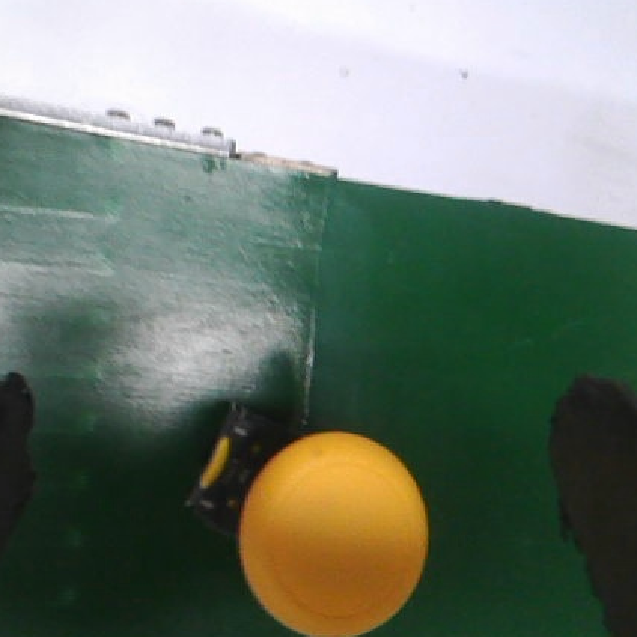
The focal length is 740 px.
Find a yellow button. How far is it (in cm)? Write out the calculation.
Location: (333, 535)
Endpoints: (240, 536), (426, 536)
Size in the image = 426 - 240 = 186 px
Physical size ~ 4.0 cm
Depth = focal length * physical size / size in the image = 740 * 4.0 / 186 = 15.9 cm
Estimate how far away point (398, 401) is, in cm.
22.8
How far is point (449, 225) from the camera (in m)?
0.24
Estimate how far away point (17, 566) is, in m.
0.20
